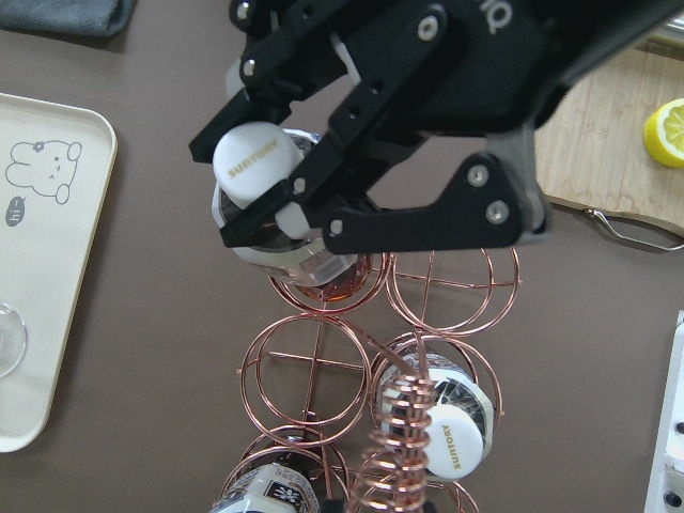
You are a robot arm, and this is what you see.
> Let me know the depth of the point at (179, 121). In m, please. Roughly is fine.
0.47m
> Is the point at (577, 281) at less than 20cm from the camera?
No
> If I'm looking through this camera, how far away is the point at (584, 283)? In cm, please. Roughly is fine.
46cm
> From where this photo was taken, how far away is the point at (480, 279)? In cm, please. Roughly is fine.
46cm
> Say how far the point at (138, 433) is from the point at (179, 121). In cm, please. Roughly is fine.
28cm
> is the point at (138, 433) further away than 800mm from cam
No
